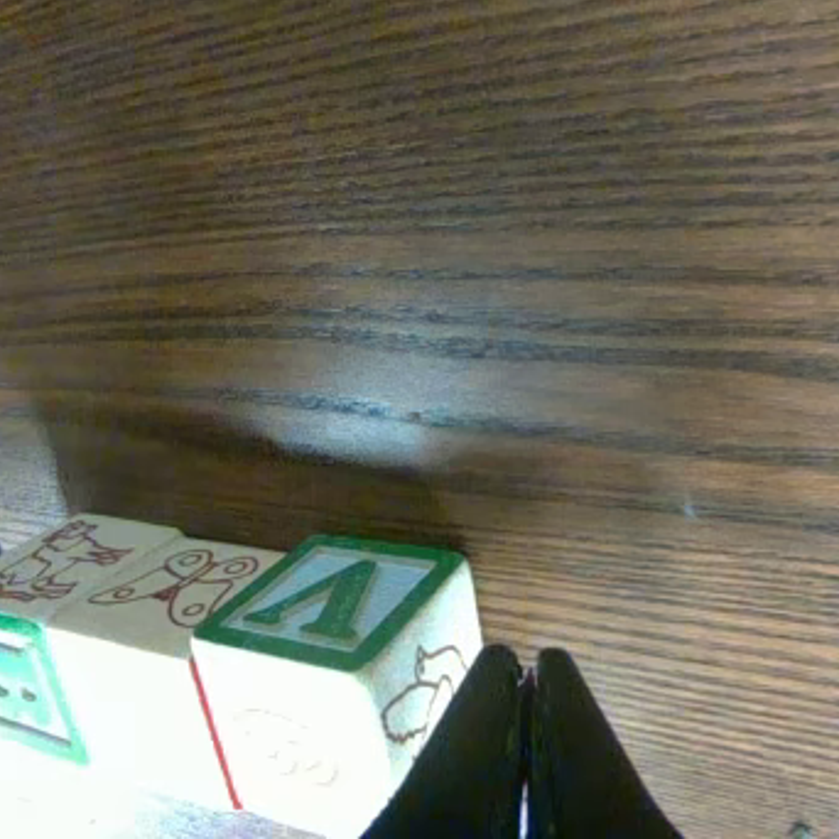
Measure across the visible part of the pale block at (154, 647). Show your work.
Actual size ~ 3.8 cm
Opposite edges: (131, 782), (173, 542)
Size in pixels = sqrt((173 - 131)**2 + (782 - 542)**2) = 244 px
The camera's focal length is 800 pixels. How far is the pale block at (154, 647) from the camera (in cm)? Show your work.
Distance = focal length * actual size / size in pixels = 800 * 3.8 / 244 = 12.5 cm
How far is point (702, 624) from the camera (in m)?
0.109
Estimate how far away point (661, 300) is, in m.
0.096
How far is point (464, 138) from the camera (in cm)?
9.9
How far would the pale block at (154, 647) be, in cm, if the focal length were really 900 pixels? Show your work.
Distance = focal length * actual size / size in pixels = 900 * 3.8 / 244 = 14.0 cm
